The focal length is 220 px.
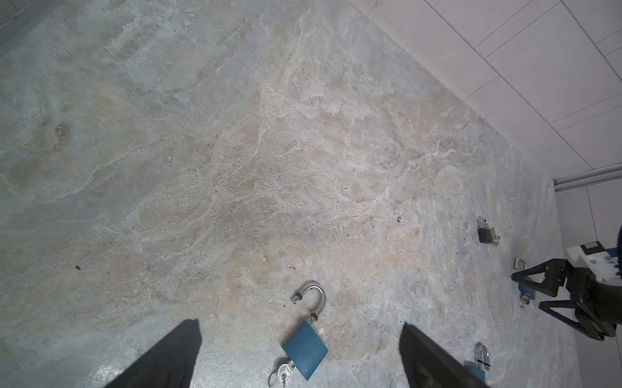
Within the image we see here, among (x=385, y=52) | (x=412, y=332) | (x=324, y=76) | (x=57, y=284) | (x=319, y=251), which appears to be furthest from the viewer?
(x=385, y=52)

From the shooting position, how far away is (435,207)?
42.4 centimetres

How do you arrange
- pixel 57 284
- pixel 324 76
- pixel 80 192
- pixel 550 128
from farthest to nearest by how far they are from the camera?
1. pixel 550 128
2. pixel 324 76
3. pixel 80 192
4. pixel 57 284

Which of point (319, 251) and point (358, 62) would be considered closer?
point (319, 251)

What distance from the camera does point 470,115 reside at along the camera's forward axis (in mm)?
563

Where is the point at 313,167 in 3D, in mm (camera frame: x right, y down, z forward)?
(20, -56, 330)

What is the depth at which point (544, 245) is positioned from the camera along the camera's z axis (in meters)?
0.57

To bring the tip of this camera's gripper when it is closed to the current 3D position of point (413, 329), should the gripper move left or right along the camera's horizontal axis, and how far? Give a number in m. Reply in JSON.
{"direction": "right", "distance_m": 0.045}

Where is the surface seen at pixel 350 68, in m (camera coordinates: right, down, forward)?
(0.095, -0.248, 0.414)

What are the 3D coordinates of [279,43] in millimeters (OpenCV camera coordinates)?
(-34, -253, 358)

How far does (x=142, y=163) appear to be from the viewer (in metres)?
0.24

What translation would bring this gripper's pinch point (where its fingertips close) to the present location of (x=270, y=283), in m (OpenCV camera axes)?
(-0.036, 0.037, 0.172)

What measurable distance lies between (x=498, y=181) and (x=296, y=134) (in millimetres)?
553

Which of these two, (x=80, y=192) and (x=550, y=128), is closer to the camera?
(x=80, y=192)

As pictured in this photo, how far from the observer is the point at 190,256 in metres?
0.24

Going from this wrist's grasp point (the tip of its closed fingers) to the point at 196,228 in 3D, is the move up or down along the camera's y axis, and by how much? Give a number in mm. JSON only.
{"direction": "up", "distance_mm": 28}

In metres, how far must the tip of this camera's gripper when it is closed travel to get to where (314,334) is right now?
0.19

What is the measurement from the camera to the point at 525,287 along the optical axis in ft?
1.54

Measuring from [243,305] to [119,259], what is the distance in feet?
0.43

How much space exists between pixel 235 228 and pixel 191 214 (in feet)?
0.17

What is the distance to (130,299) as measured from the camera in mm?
210

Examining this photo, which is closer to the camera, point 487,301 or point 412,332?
point 412,332

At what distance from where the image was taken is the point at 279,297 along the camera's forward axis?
10.50 inches

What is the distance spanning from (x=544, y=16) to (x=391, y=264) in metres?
0.54

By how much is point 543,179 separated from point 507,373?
566mm

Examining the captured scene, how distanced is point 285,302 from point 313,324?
0.154ft

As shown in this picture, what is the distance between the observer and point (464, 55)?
1.665 ft
